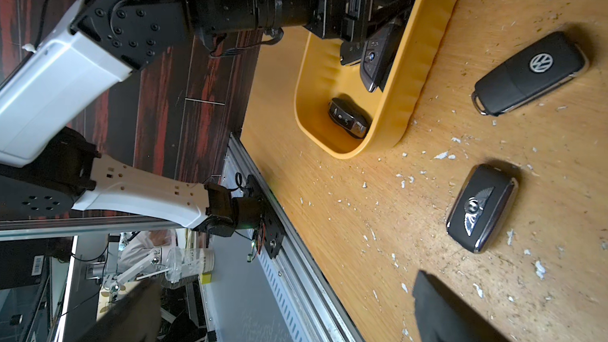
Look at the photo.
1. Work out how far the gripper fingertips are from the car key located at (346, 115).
~11.3 in.
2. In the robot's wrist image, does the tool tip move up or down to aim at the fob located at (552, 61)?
Up.
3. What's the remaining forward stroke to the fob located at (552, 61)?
~5.0 in.
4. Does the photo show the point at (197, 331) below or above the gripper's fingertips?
Below.
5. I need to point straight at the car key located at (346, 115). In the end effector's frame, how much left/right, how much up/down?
Right: 3.4 in and down: 1.9 in.
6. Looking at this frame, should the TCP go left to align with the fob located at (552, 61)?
Nope.
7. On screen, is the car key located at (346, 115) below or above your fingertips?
Above.
